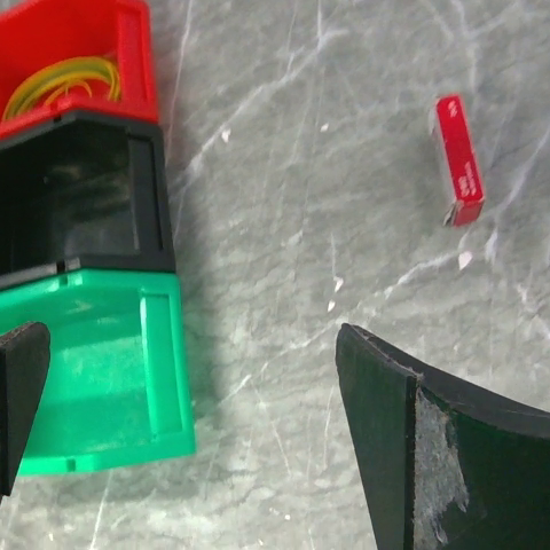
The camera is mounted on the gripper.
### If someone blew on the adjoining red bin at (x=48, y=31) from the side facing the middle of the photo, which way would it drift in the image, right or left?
left

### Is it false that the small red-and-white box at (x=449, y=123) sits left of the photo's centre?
yes

